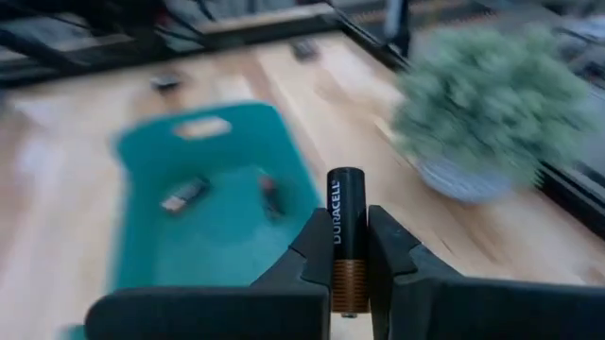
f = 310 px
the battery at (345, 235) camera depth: 9 centimeters
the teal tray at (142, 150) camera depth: 28 centimeters
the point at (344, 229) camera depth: 10 centimeters
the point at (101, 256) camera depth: 27 centimeters
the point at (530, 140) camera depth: 21 centimeters
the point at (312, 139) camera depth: 37 centimeters
